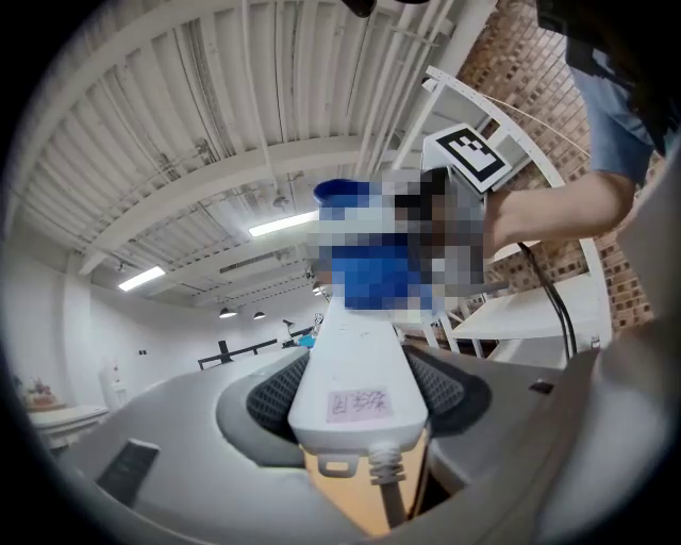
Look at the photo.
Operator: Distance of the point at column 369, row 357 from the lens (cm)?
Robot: 8.5
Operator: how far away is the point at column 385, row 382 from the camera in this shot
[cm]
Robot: 6.4
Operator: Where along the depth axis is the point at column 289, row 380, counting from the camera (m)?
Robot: 0.069
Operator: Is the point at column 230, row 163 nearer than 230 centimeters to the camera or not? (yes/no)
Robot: Yes.
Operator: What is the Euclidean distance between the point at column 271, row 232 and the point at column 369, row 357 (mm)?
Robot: 2968
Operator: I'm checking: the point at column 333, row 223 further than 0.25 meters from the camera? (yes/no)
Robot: No.
